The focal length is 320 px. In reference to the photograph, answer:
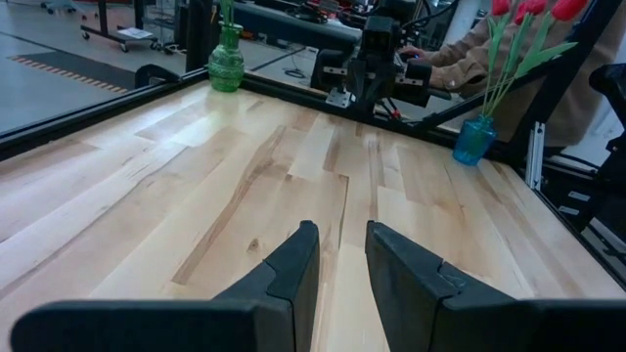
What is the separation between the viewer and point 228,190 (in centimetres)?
37.7

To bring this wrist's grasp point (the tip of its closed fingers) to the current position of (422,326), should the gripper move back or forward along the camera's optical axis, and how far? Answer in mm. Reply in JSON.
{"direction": "back", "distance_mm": 45}

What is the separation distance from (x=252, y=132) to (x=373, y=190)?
0.22 m

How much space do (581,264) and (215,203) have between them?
484 mm

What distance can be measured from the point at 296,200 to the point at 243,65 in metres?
0.42

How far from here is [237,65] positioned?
26.29 inches

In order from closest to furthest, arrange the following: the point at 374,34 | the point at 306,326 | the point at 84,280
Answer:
the point at 306,326, the point at 84,280, the point at 374,34

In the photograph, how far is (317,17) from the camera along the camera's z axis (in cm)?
101.4

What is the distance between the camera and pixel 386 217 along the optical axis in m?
0.41

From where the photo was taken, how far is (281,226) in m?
0.34

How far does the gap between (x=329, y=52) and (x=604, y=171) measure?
2.324 feet

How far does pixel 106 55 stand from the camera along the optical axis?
344.4 cm

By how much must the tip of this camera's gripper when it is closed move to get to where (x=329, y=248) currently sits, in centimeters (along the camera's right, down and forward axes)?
(0.4, 5.3, 22.0)

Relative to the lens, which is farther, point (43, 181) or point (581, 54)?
point (581, 54)

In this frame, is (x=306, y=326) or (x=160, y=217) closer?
(x=306, y=326)

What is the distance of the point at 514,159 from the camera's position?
0.71m

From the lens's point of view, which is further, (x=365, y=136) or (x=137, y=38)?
(x=137, y=38)

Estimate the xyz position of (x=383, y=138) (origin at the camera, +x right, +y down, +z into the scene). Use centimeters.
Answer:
(14.3, -8.6, 66.9)

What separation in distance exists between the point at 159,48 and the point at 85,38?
0.81m

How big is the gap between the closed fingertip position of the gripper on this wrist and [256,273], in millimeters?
47

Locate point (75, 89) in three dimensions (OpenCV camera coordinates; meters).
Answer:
(-1.942, -0.724, 2.534)

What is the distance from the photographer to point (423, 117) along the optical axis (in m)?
0.73

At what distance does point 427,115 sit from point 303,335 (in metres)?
0.72

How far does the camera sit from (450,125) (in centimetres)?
75.0

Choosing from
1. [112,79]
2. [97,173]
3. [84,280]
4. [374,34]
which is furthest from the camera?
[112,79]

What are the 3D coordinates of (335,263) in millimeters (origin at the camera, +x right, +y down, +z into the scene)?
(20, 83, 313)

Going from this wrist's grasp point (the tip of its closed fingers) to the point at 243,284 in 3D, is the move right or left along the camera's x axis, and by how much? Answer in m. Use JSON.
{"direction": "left", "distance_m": 0.025}
